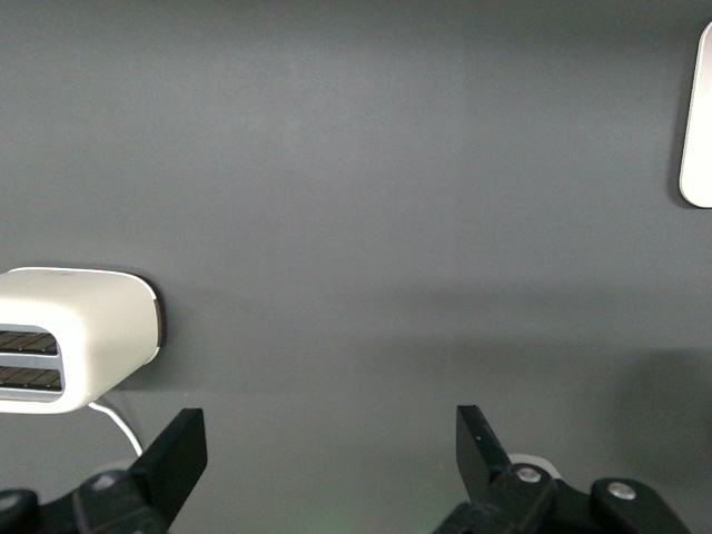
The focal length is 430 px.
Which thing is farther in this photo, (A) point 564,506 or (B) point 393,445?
(B) point 393,445

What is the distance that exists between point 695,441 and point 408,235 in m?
0.494

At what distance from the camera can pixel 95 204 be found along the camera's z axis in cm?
58.2

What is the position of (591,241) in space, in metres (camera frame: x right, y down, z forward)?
(0.297, -0.038, 0.550)

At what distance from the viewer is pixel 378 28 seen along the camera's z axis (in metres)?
0.515

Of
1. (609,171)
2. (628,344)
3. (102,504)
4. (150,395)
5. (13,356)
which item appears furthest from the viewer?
(150,395)

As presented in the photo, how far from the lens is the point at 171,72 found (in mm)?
541

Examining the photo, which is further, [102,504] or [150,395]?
[150,395]

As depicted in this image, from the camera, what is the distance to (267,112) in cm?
54.3

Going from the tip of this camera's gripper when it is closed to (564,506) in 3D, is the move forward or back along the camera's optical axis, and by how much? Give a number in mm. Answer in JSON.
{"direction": "back", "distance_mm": 63}

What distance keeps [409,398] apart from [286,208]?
1.031 ft

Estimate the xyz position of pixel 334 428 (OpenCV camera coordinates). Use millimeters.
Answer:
(-37, 229, 627)

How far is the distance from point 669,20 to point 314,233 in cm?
48.6

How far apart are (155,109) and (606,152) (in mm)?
572

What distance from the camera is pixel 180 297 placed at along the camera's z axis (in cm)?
60.2

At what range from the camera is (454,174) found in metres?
0.544

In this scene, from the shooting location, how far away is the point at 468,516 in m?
0.085

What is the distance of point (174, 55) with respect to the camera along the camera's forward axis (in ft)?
1.758

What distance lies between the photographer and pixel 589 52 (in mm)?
506

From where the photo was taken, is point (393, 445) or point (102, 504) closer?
point (102, 504)

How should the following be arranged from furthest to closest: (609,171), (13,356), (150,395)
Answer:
(150,395), (609,171), (13,356)

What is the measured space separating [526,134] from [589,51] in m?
0.114

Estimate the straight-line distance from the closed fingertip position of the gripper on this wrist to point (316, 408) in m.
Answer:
0.481

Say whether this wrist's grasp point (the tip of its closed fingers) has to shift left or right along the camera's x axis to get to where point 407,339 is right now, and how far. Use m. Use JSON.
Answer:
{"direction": "right", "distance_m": 0.076}

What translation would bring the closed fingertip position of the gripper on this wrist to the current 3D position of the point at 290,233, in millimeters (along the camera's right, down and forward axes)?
(-81, -114, 408)

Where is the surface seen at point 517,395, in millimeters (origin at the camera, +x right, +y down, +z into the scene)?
(221, 172, 598)

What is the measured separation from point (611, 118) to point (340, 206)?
34.7cm
